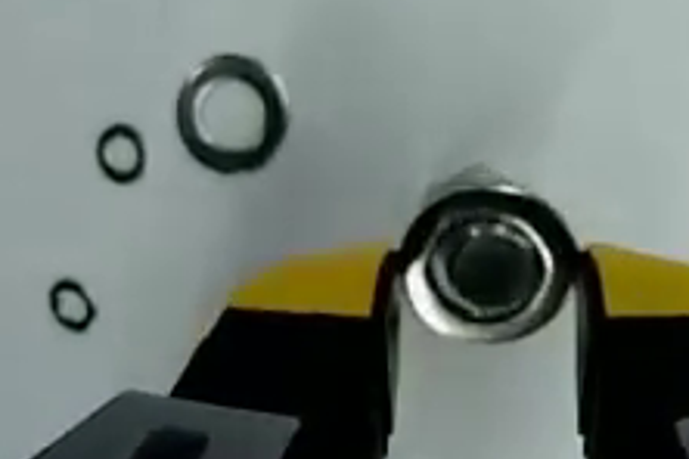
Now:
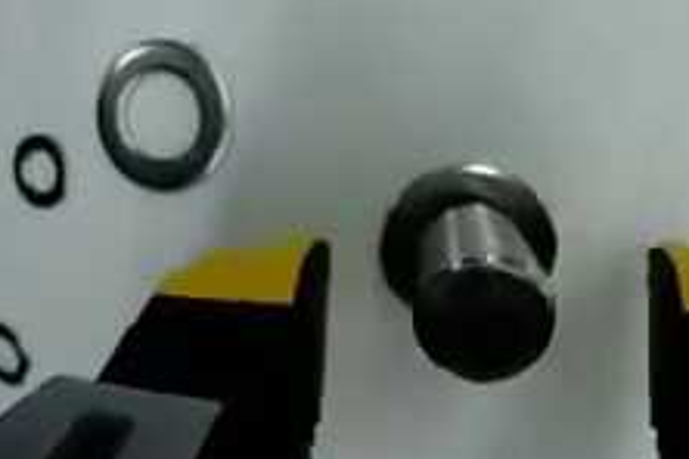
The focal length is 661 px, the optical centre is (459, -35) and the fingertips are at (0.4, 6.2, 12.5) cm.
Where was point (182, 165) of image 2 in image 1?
[249, 155]
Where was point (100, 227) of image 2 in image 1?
[174, 202]
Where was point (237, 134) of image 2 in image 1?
[295, 130]
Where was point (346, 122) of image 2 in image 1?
[386, 126]
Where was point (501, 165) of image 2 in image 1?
[517, 174]
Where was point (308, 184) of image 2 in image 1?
[355, 173]
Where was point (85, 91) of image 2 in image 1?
[165, 91]
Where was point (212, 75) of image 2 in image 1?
[277, 85]
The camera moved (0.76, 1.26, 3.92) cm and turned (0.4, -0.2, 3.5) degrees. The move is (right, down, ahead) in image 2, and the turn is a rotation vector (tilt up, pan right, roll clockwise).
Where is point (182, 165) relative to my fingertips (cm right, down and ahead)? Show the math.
Same point in image 1: (249, 155)
Lens distortion: too large to triangulate
Depth by eye ~ 13.9 cm
Right of the camera ~ -6.4 cm
Down from the camera ~ 4.7 cm
Offset = (right, down, depth) - fingertips = (-6.4, 4.7, 13.9) - (0.4, 6.2, 12.5) = (-6.8, -1.5, 1.4) cm
Between the fingers? no
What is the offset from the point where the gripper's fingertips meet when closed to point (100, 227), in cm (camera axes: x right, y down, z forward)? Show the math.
Same point in image 1: (174, 202)
Lens distortion: too large to triangulate
Depth by eye ~ 13.4 cm
Right of the camera ~ -8.7 cm
Down from the camera ~ 6.4 cm
Offset = (right, down, depth) - fingertips = (-8.7, 6.4, 13.4) - (0.4, 6.2, 12.5) = (-9.1, 0.2, 0.9) cm
Between the fingers? no
